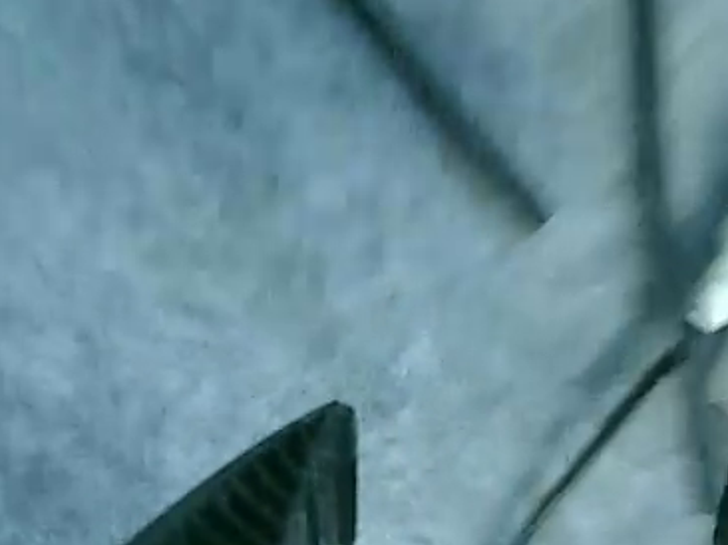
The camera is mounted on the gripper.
From where the picture was taken, the spot at (185, 392) is about 6.7 inches away.
The z-distance from the camera to the spot at (561, 36) is 6.8 inches.
The estimated distance from the spot at (496, 225) to the spot at (187, 351) is 2.5 inches.
Measured from the camera, the spot at (187, 351) is 6.7 inches away.
